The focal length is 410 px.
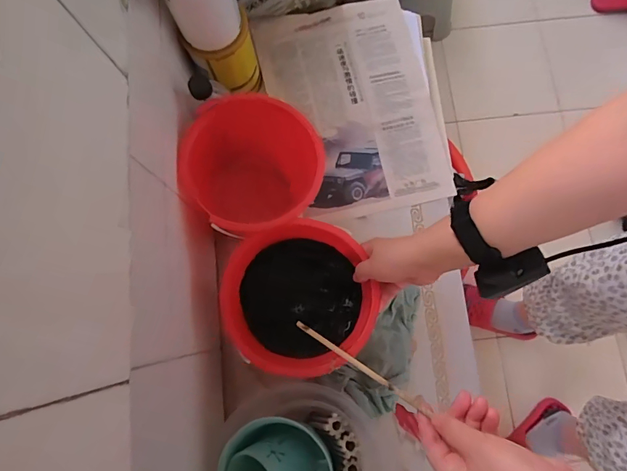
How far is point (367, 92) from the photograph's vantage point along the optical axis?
2.342 ft

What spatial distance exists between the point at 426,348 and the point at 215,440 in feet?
1.08

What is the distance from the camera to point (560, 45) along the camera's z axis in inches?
49.51

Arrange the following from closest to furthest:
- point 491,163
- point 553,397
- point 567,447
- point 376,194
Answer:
point 376,194, point 567,447, point 553,397, point 491,163

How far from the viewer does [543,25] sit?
1268 millimetres

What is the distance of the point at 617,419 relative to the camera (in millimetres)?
687

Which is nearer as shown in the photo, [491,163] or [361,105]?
[361,105]

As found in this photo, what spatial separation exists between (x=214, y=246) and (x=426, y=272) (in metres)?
0.34

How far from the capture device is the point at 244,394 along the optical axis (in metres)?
0.60

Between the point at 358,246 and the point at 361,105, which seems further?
the point at 361,105

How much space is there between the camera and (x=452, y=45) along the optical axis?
1.25 meters

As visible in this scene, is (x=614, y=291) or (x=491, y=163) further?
(x=491, y=163)

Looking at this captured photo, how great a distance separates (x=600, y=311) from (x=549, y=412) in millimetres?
463

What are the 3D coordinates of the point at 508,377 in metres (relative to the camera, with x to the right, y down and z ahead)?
(0.493, 0.359, 1.030)

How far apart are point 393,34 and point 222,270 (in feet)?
1.71

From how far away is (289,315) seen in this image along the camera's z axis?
0.55m

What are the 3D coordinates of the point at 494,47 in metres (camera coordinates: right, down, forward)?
(0.559, -0.579, 1.258)

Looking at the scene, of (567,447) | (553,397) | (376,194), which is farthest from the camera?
(553,397)

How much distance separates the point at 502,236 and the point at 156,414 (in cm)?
44.4

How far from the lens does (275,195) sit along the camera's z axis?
2.296 feet

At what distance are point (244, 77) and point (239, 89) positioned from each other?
2.0 centimetres

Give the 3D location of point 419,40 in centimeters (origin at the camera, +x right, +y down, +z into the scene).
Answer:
(19.6, -36.2, 75.7)

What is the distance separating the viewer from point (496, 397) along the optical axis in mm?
1015
